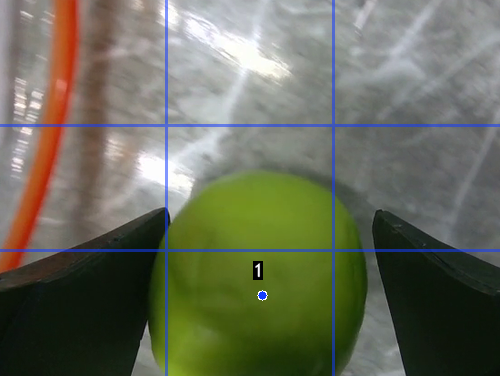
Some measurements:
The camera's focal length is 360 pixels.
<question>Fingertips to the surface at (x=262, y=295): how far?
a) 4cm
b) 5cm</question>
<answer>b</answer>
